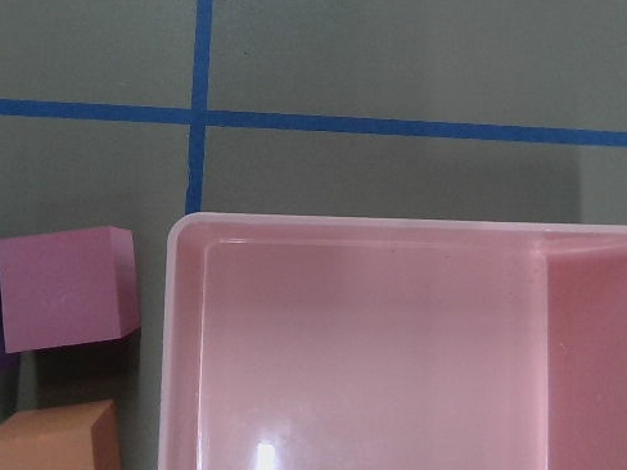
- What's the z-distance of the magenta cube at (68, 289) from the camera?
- 30.5 centimeters.
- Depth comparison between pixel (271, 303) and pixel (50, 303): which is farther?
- Pixel (271, 303).
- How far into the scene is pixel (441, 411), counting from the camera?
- 38.3 centimeters.
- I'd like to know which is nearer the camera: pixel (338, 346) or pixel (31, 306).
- Pixel (31, 306).
